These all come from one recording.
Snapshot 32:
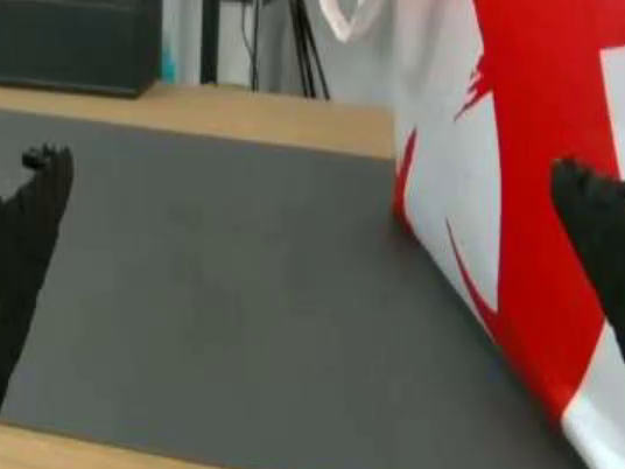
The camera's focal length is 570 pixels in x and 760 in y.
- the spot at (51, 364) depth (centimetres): 29
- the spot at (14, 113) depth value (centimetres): 61
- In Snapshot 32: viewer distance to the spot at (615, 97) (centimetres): 22
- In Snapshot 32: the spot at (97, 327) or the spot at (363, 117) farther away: spot at (363, 117)
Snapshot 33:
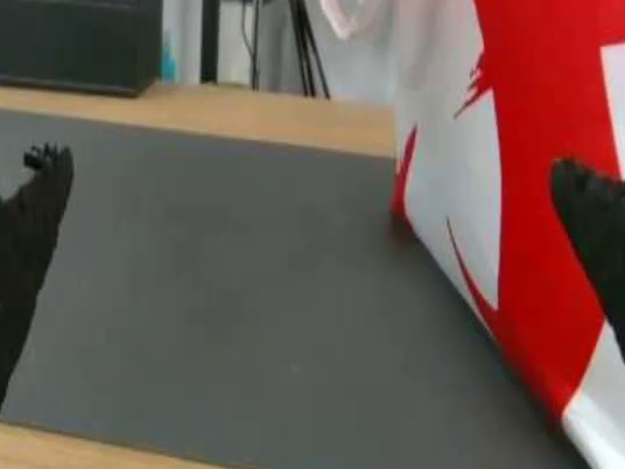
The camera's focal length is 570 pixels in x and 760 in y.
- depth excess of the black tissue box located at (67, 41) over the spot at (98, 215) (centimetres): 25
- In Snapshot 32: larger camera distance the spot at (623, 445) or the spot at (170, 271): spot at (170, 271)
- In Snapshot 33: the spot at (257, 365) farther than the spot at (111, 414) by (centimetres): 4
